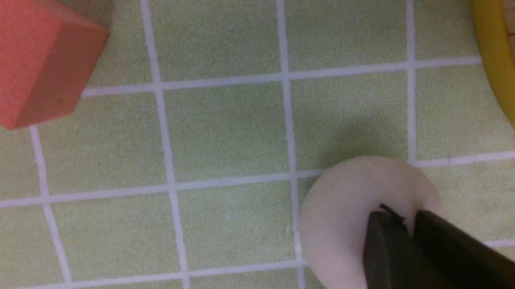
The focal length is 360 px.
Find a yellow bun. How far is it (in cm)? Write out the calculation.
Position in the image: (371, 181)
Endpoints: (309, 265), (411, 166)
Apparent size = sqrt((411 - 309)**2 + (265 - 166)**2) = 142 px
Physical size ~ 4.7 cm
Depth = focal length * physical size / apparent size = 360 * 4.7 / 142 = 11.9 cm
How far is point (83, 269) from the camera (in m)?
0.149
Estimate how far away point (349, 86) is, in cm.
14.1
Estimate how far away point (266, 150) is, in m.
0.144
